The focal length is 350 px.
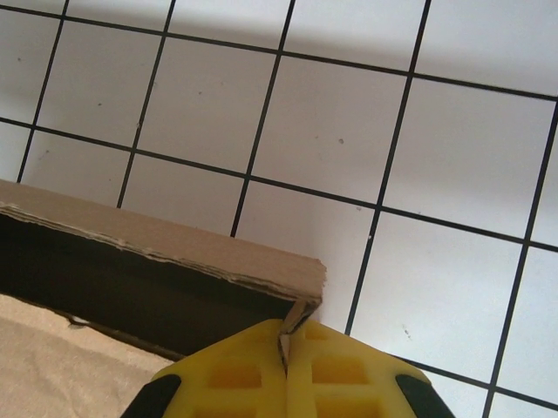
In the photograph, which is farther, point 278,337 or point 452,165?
point 452,165

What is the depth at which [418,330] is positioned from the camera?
0.237m

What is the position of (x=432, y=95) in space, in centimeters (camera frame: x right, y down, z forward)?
(11.0, -8.4, 24.5)

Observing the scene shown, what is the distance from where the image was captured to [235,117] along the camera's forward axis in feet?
0.880

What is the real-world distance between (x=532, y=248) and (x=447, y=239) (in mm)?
54

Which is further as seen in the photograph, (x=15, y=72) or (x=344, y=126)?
(x=15, y=72)

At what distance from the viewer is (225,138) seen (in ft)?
0.881

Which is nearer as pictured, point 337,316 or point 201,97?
point 337,316

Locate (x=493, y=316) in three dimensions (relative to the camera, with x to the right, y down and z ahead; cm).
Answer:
(14.5, 7.0, 23.0)

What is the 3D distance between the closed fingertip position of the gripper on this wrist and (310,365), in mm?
26

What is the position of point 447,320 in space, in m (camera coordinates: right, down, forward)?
(0.116, 0.074, 0.235)

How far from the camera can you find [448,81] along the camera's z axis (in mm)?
244

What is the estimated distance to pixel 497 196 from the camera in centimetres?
23.4

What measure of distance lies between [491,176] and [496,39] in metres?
0.097

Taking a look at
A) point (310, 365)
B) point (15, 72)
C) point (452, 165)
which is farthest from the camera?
point (15, 72)

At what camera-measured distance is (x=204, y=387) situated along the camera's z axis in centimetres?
6.1

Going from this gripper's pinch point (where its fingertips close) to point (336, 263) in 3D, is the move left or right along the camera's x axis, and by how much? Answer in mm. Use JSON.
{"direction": "right", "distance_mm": 40}

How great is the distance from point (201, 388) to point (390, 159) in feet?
0.723

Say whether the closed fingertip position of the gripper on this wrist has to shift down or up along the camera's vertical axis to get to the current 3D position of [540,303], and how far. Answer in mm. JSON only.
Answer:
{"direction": "down", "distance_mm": 26}

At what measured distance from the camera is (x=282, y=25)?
267 millimetres

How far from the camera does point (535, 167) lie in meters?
0.231

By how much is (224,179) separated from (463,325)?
199mm

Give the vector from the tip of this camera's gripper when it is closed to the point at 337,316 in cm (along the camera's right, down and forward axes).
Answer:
(4.0, 4.0, 15.4)

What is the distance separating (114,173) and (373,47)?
227mm

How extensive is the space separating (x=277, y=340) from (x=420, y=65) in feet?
0.790

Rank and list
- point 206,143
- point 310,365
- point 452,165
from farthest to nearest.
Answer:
1. point 206,143
2. point 452,165
3. point 310,365

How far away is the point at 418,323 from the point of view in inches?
9.35
